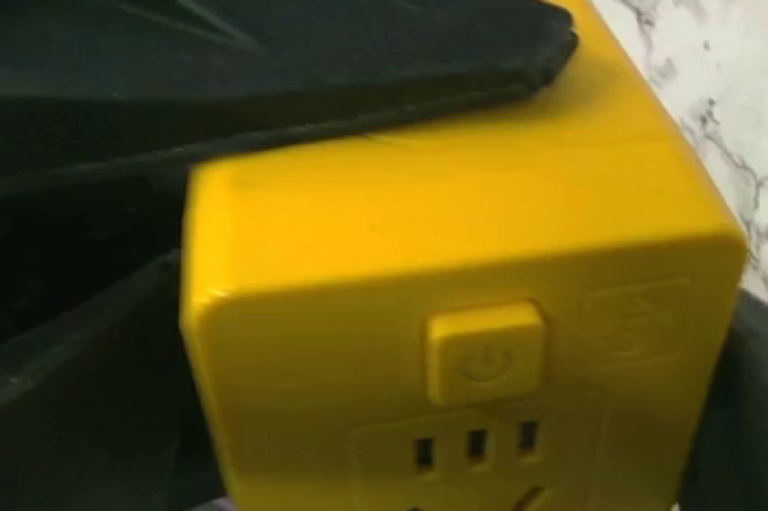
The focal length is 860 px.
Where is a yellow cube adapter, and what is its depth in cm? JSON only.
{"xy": [457, 322], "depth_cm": 8.9}
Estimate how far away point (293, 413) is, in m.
0.094
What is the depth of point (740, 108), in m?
0.452
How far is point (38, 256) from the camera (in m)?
0.141
